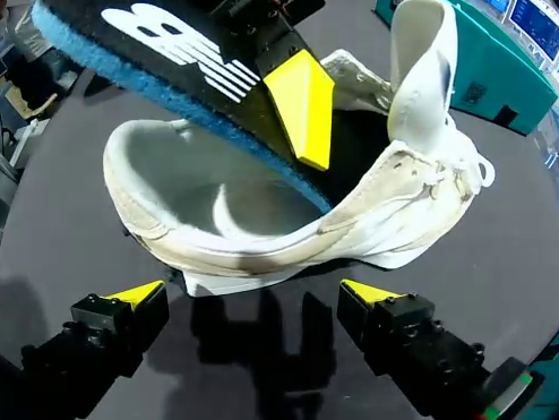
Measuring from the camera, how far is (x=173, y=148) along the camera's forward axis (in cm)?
10.2

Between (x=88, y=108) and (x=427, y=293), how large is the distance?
1.484 ft

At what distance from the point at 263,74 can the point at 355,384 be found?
205 millimetres

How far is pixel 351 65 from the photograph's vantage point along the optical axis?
0.102 metres

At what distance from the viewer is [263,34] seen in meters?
0.087

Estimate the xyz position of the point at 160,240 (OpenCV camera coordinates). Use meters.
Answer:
(-0.047, 0.013, 0.086)

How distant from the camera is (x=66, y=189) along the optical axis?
7.31 inches

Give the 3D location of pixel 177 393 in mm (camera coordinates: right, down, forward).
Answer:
(-72, 141, 130)

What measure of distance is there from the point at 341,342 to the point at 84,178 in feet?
0.948

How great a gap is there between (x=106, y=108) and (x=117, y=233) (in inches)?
7.33

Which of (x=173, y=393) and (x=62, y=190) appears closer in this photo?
(x=173, y=393)

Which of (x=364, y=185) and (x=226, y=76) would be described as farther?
(x=364, y=185)

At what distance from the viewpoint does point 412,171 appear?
3.46 inches

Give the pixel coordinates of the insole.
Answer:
[170,52]

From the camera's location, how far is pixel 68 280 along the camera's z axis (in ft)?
0.496

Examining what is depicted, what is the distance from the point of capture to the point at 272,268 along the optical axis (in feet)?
0.349

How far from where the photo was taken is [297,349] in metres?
0.152
